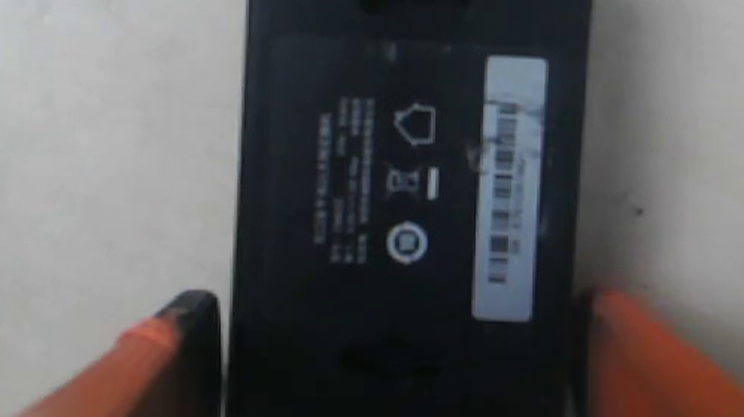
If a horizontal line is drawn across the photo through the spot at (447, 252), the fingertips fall below it.
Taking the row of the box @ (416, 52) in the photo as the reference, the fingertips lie below it.
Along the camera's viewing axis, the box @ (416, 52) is 10.9 centimeters out.
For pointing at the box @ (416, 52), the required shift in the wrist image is up.
